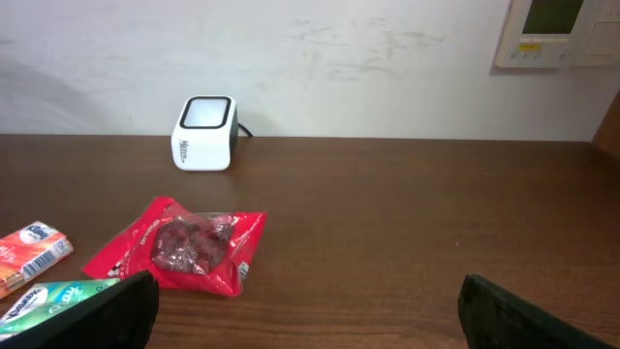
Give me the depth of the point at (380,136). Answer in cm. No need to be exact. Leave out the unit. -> 63
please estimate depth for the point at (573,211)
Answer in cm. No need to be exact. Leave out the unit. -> 42
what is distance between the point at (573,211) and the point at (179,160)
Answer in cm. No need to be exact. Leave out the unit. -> 57
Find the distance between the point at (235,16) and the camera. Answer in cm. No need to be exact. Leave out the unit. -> 52
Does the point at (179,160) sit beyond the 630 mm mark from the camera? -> No.
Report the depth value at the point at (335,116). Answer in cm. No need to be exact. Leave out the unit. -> 61
